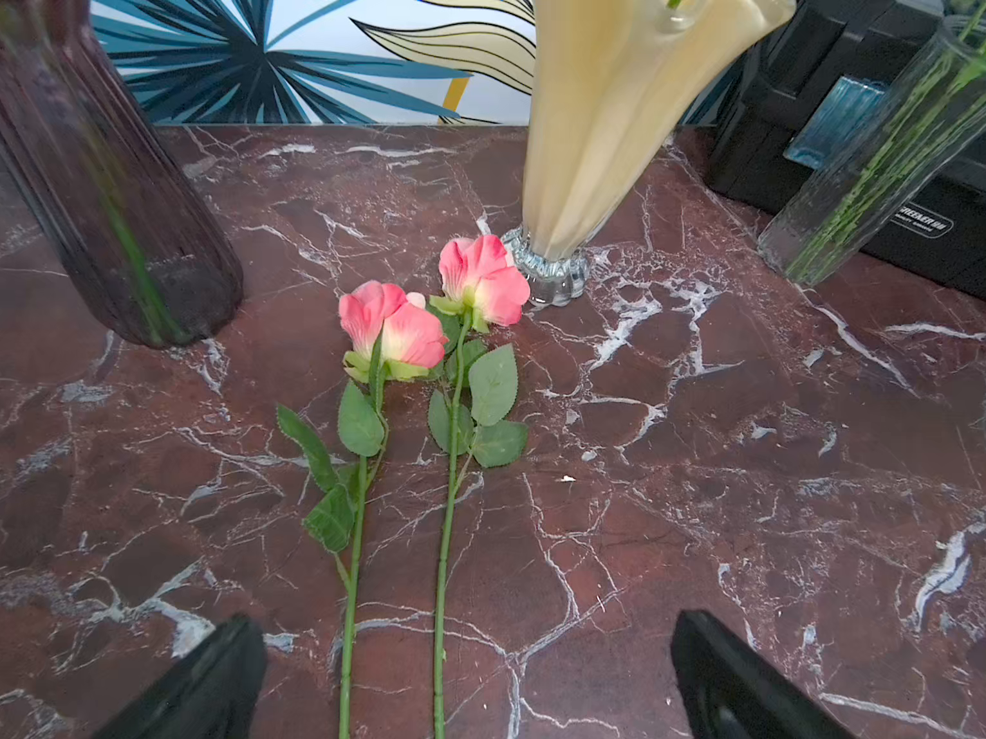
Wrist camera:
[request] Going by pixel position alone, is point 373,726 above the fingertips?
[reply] no
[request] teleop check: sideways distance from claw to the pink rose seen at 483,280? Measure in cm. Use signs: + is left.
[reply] -1.3
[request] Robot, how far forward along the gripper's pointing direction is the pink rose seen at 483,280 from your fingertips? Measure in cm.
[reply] 27.9
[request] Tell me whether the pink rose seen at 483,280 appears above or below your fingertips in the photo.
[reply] above
